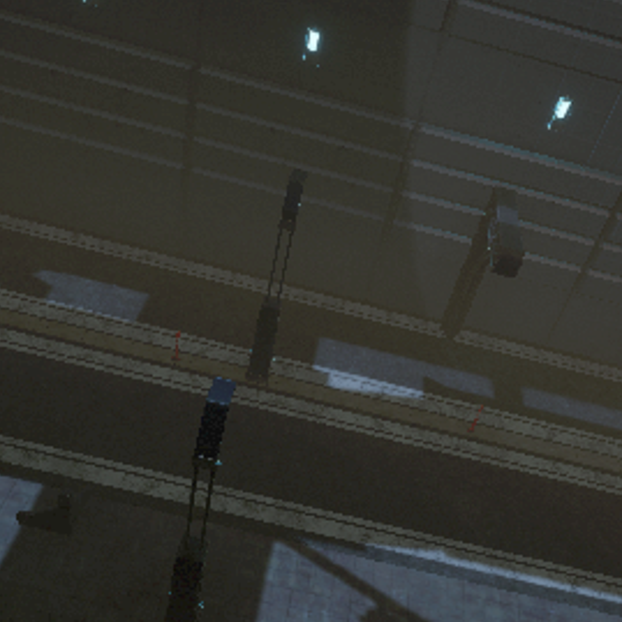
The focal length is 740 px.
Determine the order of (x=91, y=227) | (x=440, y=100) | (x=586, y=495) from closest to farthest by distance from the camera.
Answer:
(x=586, y=495) → (x=440, y=100) → (x=91, y=227)

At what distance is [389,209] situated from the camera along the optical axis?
71.3 feet

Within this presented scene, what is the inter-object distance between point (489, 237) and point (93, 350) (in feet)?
35.5

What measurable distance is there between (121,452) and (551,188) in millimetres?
13319

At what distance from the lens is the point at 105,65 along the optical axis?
2065 cm

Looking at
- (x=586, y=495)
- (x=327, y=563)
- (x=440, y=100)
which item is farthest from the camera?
(x=440, y=100)

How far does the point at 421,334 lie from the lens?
23.1 meters

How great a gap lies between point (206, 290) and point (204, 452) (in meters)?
12.1

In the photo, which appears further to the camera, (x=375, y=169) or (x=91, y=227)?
(x=91, y=227)

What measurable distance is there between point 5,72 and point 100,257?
17.8ft

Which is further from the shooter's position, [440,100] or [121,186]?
[121,186]

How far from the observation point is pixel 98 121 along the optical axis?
21555 mm

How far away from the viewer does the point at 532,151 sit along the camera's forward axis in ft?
67.4

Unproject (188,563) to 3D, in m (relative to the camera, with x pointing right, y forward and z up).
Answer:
(-2.06, 12.26, -4.33)

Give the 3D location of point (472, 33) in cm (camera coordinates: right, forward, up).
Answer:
(400, 1877, 662)

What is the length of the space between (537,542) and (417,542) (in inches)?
122

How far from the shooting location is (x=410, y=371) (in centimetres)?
2147

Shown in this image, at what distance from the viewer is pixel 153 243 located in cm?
2378

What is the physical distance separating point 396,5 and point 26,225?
12.7m

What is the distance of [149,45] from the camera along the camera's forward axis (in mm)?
20380

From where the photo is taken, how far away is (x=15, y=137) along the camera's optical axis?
72.9 ft

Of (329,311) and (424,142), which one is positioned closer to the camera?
(424,142)

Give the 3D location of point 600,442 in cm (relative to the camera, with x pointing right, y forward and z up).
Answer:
(830, 2049, -384)
